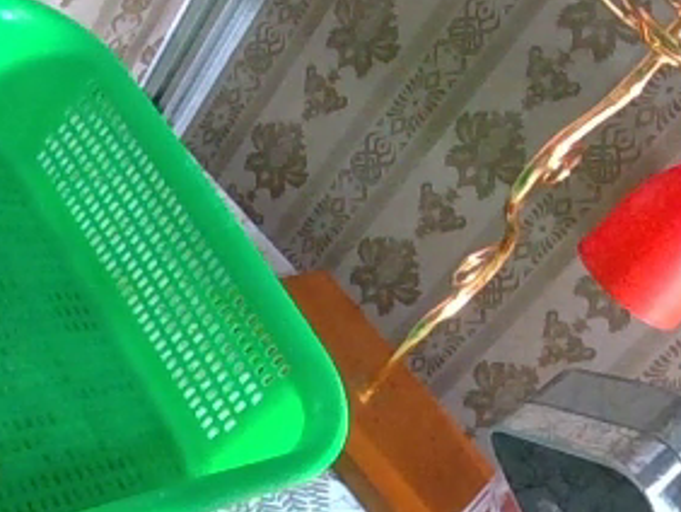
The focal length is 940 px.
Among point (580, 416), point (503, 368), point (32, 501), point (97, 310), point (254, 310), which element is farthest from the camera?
point (503, 368)

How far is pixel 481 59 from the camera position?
2.319 ft

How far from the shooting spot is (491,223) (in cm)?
72.6

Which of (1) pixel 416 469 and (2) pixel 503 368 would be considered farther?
(2) pixel 503 368

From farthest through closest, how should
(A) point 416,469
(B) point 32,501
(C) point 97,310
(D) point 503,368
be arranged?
(D) point 503,368, (A) point 416,469, (C) point 97,310, (B) point 32,501

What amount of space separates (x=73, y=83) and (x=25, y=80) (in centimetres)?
3.4

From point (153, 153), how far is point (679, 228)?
33.0 centimetres

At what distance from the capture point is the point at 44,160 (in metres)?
0.628

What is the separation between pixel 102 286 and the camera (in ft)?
1.929

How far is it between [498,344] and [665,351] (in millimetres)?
128

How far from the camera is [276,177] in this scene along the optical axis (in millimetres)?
825

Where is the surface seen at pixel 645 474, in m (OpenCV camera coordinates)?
(0.050, 0.036, 0.151)

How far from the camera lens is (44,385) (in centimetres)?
51.3

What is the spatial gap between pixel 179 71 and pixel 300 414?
427 mm

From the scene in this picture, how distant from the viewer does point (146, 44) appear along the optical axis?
2.644 feet

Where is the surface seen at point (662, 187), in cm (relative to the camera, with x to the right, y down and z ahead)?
(20.5, -4.3, 59.8)

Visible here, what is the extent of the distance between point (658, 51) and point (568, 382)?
1.202 feet

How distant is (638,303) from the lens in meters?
0.595

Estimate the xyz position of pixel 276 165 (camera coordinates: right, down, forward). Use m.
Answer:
(-0.055, -0.078, 0.823)

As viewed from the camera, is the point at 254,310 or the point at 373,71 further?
the point at 373,71

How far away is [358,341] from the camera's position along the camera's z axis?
27.18 inches

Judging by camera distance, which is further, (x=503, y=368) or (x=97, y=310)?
(x=503, y=368)

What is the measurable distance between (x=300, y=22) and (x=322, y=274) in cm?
21.5
